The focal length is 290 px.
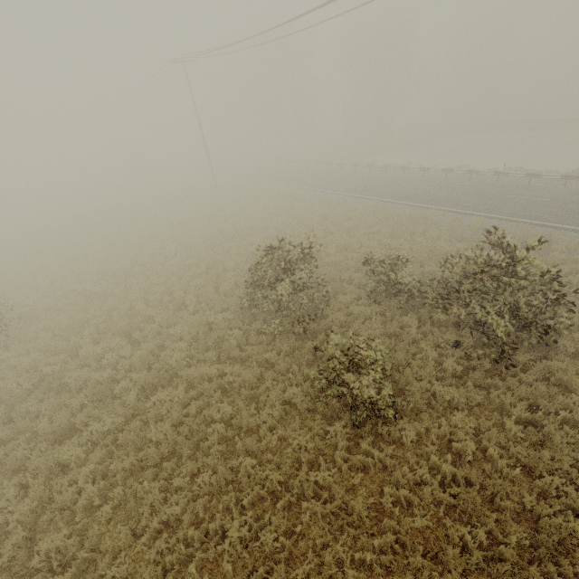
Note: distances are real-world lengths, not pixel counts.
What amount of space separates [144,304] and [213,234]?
8.91m

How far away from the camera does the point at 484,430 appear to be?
21.7ft

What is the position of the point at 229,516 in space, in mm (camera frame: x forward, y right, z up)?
(6117, -1271, -4789)

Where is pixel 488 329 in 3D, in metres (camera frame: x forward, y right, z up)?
(9.23, 6.36, -1.28)

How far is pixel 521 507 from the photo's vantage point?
5.62m

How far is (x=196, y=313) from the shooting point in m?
12.8

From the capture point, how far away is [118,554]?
5.81 m

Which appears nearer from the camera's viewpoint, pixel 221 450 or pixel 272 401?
pixel 221 450

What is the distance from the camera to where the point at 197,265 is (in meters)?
16.7

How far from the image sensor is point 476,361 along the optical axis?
331 inches

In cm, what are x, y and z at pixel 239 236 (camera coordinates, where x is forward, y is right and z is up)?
(1980, -343, 362)

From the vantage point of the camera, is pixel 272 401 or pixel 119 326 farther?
pixel 119 326

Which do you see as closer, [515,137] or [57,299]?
[57,299]

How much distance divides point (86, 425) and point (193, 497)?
4366 mm

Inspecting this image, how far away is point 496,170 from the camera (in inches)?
922

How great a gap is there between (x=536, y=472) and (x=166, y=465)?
8.05 meters

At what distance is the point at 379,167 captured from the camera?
96.3ft

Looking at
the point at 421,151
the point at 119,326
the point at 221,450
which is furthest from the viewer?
the point at 421,151

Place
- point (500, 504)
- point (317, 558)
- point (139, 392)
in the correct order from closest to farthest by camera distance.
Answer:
1. point (317, 558)
2. point (500, 504)
3. point (139, 392)

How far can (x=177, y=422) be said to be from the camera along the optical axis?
26.5ft

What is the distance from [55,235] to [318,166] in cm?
2970
